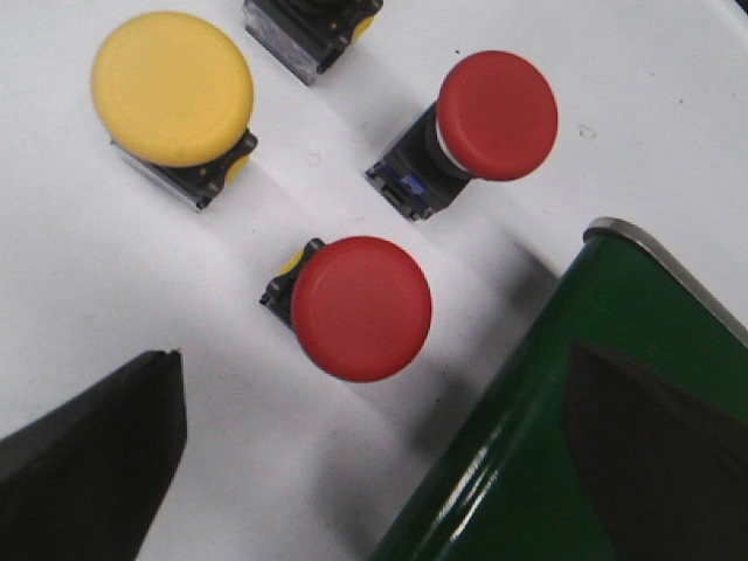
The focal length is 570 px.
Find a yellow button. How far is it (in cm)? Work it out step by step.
Pixel: (172, 85)
Endpoints: (118, 143), (226, 35)
Size in pixels = sqrt((226 - 118)^2 + (143 - 35)^2) = 153 px
True size ≈ 3.9 cm
Depth = focal length * true size / size in pixels = 570 * 3.9 / 153 = 14.5 cm
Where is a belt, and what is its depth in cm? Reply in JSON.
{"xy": [561, 466], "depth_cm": 16.9}
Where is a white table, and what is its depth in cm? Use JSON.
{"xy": [69, 304], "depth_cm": 19.9}
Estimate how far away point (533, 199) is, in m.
0.254
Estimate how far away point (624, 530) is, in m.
0.089
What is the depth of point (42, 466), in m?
0.067
